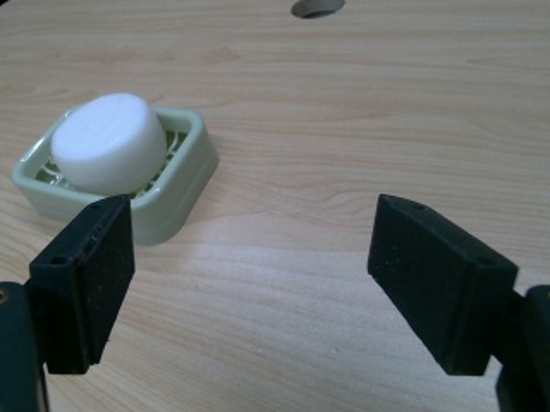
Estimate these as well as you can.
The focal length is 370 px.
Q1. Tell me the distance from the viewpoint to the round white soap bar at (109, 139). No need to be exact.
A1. 21 centimetres

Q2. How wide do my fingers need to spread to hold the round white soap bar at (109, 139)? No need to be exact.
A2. 6 centimetres

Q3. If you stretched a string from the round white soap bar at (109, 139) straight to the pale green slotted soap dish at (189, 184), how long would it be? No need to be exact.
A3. 5 centimetres

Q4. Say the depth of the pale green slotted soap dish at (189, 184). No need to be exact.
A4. 22 centimetres

